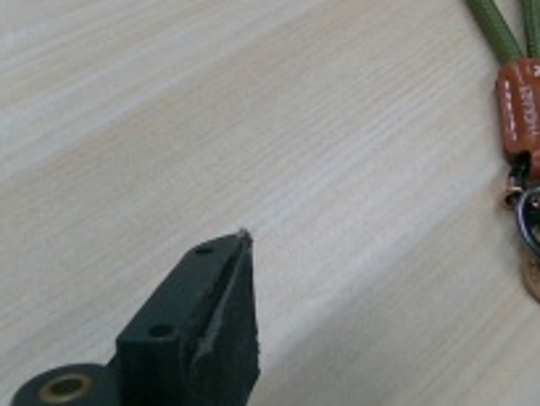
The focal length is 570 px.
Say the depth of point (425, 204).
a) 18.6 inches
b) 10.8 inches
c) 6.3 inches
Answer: c)
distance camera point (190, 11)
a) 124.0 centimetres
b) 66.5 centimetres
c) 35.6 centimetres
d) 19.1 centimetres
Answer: d)
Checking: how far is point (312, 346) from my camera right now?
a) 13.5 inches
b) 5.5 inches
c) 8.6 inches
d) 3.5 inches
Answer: b)
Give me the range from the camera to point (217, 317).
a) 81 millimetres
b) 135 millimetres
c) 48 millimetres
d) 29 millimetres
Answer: a)
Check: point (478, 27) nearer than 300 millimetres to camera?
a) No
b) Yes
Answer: b)
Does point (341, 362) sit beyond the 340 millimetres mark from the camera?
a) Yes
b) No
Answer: b)
